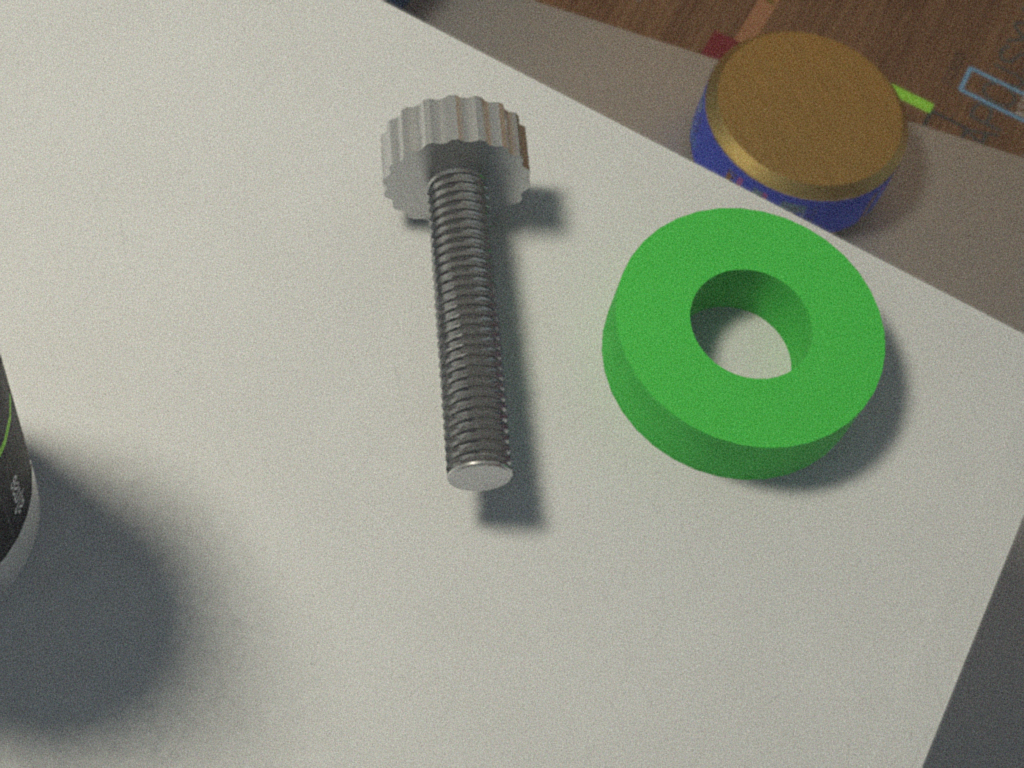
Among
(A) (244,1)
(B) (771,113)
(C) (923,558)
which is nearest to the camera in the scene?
(C) (923,558)

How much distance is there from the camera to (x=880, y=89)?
0.659 meters

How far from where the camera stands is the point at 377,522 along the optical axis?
387 millimetres

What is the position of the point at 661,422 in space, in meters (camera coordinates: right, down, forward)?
(0.037, 0.010, 0.397)

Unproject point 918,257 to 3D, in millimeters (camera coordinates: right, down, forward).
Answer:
(168, -52, 665)

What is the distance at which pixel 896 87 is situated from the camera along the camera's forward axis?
2.324 ft

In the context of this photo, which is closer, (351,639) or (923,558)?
(351,639)

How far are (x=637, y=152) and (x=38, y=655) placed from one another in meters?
0.210

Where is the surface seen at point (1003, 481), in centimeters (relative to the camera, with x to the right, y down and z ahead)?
(12.8, 2.5, 41.7)

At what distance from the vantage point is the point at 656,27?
705 millimetres

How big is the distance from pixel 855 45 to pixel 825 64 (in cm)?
6.4

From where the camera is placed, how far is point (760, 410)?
395 millimetres

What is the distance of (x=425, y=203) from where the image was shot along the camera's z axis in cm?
42.0

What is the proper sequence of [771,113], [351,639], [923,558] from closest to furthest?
1. [351,639]
2. [923,558]
3. [771,113]

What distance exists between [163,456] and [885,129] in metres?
0.372

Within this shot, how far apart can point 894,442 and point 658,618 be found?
0.083 meters

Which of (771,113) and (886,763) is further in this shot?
(771,113)

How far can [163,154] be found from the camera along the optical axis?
16.85 inches

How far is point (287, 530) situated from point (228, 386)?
0.135ft

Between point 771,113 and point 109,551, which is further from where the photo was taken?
point 771,113

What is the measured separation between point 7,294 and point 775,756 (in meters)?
0.219

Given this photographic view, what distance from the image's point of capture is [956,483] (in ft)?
1.362

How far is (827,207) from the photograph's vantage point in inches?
25.13
